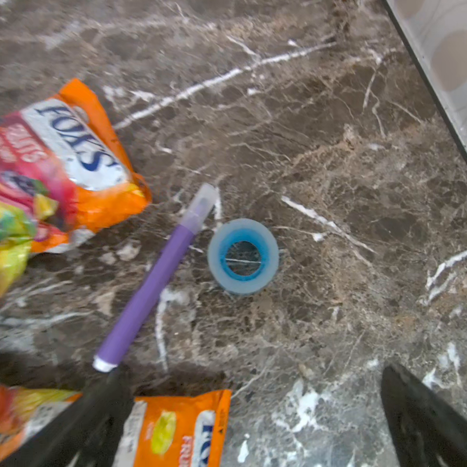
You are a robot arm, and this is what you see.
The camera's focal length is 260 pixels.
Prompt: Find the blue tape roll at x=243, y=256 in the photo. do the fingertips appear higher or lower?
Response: Lower.

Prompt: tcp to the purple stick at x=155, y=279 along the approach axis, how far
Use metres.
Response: 0.081 meters.

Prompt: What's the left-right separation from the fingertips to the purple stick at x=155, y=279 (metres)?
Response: Left: 0.069 meters.

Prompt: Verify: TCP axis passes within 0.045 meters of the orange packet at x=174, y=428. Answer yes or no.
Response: No.

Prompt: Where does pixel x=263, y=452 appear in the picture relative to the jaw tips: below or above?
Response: Below.

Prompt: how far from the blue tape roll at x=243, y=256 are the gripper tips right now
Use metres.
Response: 0.109 meters.

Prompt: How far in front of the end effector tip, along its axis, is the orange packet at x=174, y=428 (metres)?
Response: 0.020 meters.

